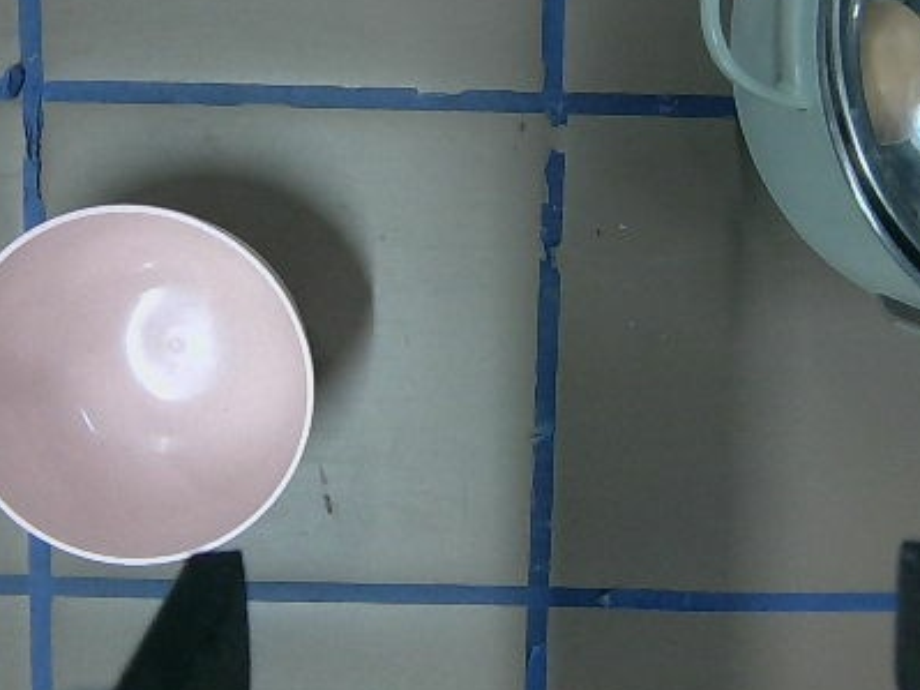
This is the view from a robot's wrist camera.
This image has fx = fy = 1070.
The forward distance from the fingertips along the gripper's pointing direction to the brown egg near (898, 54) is 26.2 centimeters.
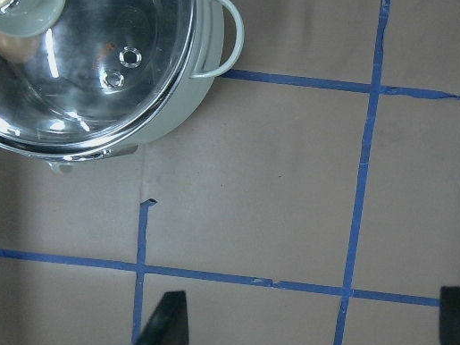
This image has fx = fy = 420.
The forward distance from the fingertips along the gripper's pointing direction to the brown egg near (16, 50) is 24.8 centimeters.
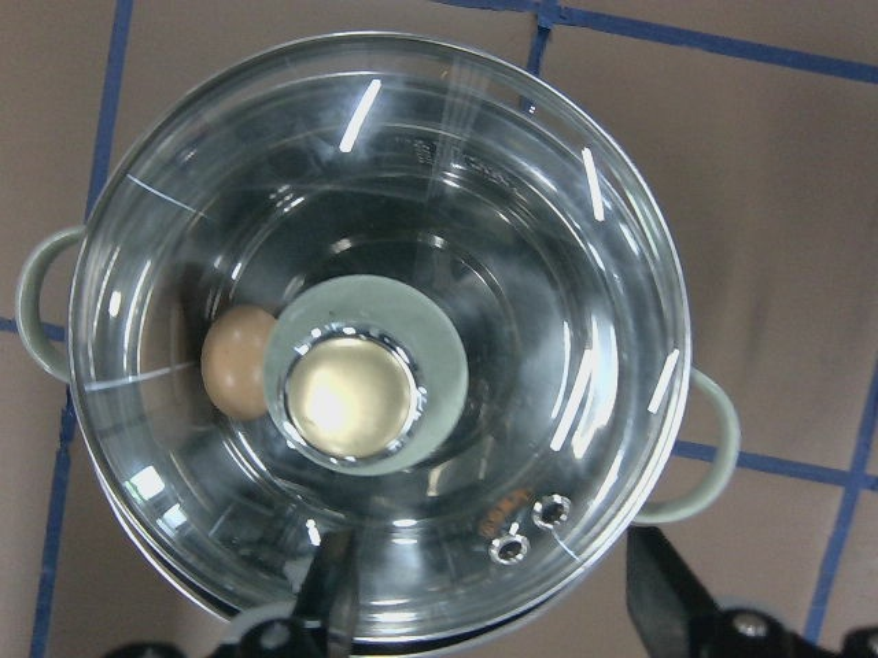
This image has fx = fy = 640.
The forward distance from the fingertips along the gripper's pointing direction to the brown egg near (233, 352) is 15.4 centimeters.
